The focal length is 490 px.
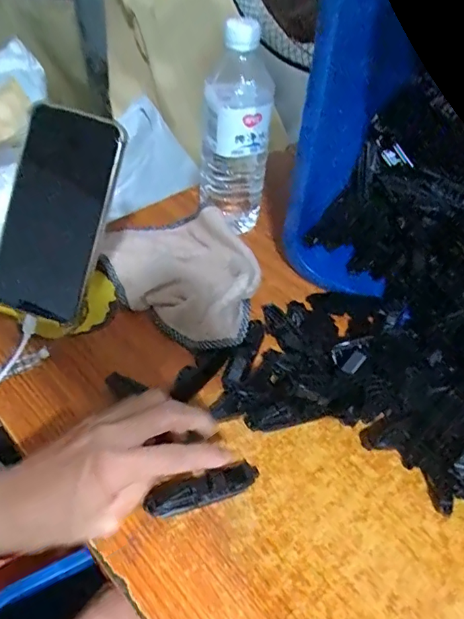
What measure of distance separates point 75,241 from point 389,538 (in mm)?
330

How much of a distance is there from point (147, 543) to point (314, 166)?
343mm

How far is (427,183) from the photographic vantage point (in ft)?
1.69

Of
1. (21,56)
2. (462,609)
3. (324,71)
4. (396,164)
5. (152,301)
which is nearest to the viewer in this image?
(462,609)

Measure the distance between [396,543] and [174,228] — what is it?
1.230ft

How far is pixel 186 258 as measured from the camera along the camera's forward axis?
1.653ft

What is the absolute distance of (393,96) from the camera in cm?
51.1

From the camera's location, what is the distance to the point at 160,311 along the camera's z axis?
453 mm

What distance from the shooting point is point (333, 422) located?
1.308 feet

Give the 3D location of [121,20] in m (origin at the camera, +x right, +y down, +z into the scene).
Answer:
(-0.215, -0.563, 0.951)

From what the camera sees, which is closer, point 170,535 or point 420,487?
point 170,535

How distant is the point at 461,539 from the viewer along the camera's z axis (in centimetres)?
34.0

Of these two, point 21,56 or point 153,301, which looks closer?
point 153,301

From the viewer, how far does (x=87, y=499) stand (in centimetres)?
27.5

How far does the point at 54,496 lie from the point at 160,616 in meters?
0.10

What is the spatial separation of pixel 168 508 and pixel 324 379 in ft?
0.50

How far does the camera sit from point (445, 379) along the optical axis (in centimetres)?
37.8

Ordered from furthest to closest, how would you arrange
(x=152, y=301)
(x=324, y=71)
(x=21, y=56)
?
(x=21, y=56) → (x=152, y=301) → (x=324, y=71)

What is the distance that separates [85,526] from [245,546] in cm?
11.0

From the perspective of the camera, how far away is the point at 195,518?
33.8cm

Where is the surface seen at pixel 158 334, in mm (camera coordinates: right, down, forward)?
(-67, 23, 445)

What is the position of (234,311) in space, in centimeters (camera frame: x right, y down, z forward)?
(0.2, 0.2, 43.4)

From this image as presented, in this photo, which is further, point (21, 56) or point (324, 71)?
point (21, 56)
